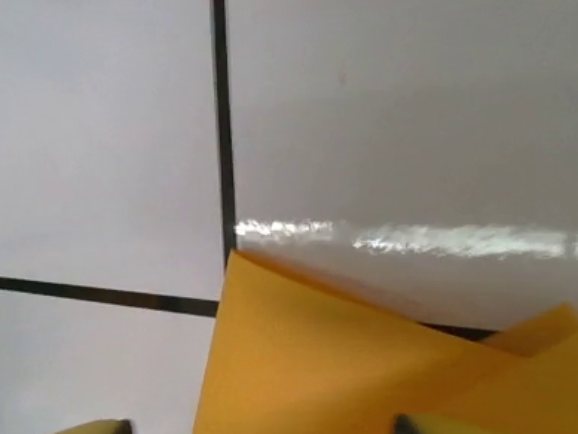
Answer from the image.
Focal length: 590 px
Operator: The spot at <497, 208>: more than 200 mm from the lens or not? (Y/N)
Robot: N
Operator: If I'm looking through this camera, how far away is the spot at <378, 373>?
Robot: 111 mm
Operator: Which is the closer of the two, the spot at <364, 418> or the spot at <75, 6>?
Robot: The spot at <364, 418>
